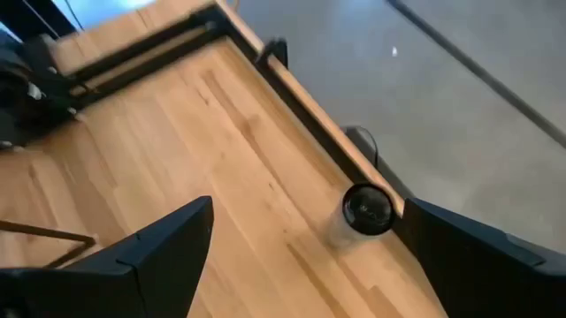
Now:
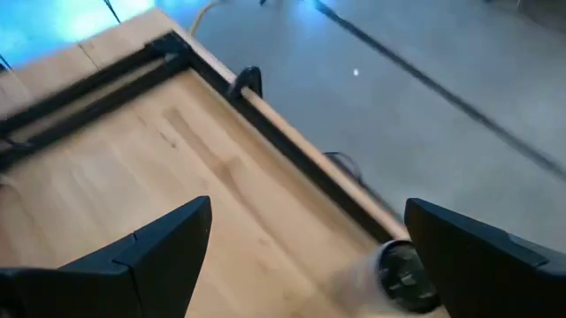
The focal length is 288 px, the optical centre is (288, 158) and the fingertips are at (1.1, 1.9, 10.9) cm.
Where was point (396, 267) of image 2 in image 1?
[359, 203]
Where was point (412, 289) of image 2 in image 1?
[370, 218]
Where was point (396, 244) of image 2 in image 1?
[364, 186]
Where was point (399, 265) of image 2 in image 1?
[361, 201]
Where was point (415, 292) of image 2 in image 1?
[373, 221]
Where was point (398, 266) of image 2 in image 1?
[361, 202]
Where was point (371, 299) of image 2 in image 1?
[344, 232]
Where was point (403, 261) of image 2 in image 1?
[365, 199]
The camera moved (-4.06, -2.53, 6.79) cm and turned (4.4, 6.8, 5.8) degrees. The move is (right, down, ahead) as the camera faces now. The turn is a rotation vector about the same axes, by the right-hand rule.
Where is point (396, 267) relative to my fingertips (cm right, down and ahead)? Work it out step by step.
Match in image 1: (359, 203)
Lens distortion: small
Without the rotation = (359, 203) rotated by (-4.4, -6.8, -5.8) degrees = (330, 219)
Shift in x = 330 - 396 = -66 px
Pixels from centre = 330 - 288 = 42 px
Depth = (focal length × move right - pixels from centre × move ahead) / shift = (288 × (-4.06) - 42 × 6.79) / (-66) = (-1169.28 - 285.18) / (-66) = -1454.46 / (-66) = 22.0 cm
Right of the camera ≈ 8.4 cm
Down from the camera ≈ 8.5 cm
Offset = (right, down, depth) - fingertips = (8.4, 8.5, 22.0) - (1.1, 1.9, 10.9) = (7.3, 6.6, 11.1) cm
Between the fingers? no
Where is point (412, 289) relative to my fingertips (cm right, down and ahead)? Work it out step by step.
Match in image 1: (370, 218)
Lens distortion: small
Without the rotation = (370, 218) rotated by (-4.4, -6.8, -5.8) degrees = (342, 233)
Shift in x = 342 - 412 = -70 px
Pixels from centre = 342 - 288 = 54 px
Depth = (focal length × move right - pixels from centre × move ahead) / shift = (288 × (-4.06) - 54 × 6.79) / (-70) = (-1169.28 - 366.66) / (-70) = -1535.94 / (-70) = 21.9 cm
Right of the camera ≈ 9.6 cm
Down from the camera ≈ 10.1 cm
Offset = (right, down, depth) - fingertips = (9.6, 10.1, 21.9) - (1.1, 1.9, 10.9) = (8.5, 8.2, 11.0) cm
Between the fingers? no
